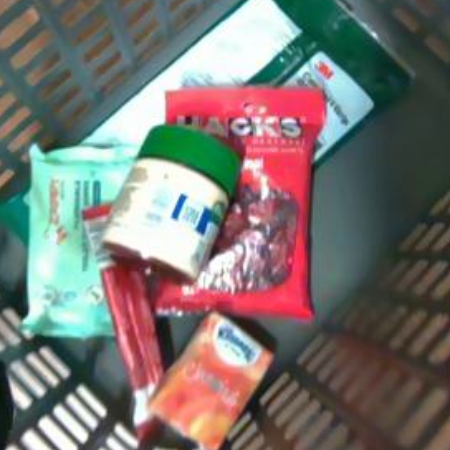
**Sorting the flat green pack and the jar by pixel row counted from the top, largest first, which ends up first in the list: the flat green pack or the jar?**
the jar

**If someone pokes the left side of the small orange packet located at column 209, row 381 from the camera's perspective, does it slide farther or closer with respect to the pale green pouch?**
farther

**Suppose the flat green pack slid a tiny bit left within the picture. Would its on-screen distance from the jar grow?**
no

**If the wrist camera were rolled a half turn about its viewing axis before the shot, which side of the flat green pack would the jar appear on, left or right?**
right

